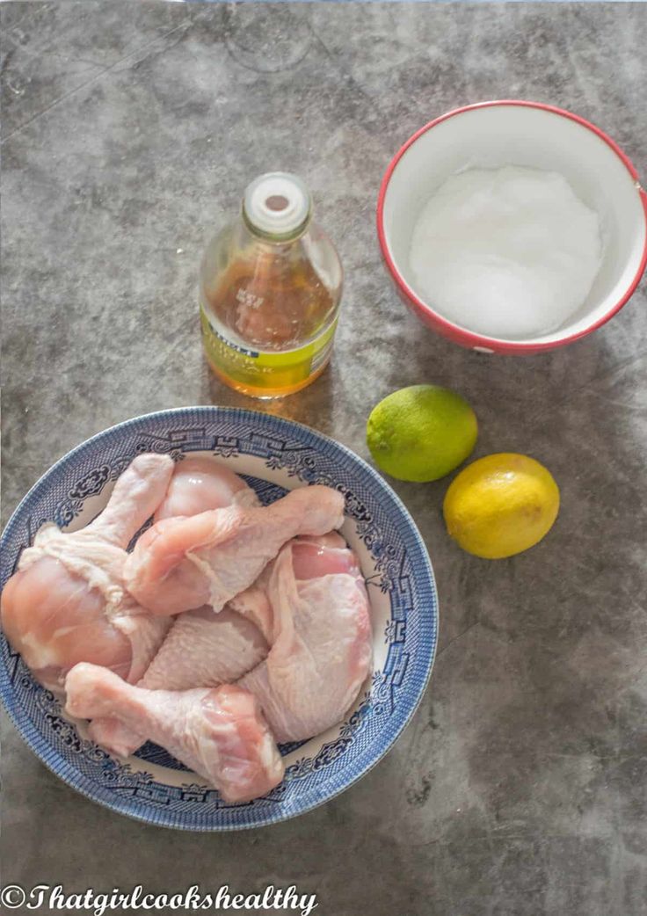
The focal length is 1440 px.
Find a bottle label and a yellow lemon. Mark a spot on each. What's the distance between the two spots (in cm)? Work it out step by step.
Bottle label: at (264, 360), depth ≈ 76.7 cm
Yellow lemon: at (500, 505), depth ≈ 78.6 cm
Offset in the image plane ≈ 15.0 cm
Depth offset = 78.6 - 76.7 = 1.9 cm
Distance = √(offset in the image plane² + depth offset²) = √(15.0² + 1.9²) = 15.1 cm
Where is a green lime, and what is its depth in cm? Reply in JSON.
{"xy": [421, 432], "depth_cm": 78.9}
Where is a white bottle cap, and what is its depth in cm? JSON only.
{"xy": [277, 204], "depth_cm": 70.2}
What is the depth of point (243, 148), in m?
0.873
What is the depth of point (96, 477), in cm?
78.7
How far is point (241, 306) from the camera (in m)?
0.761
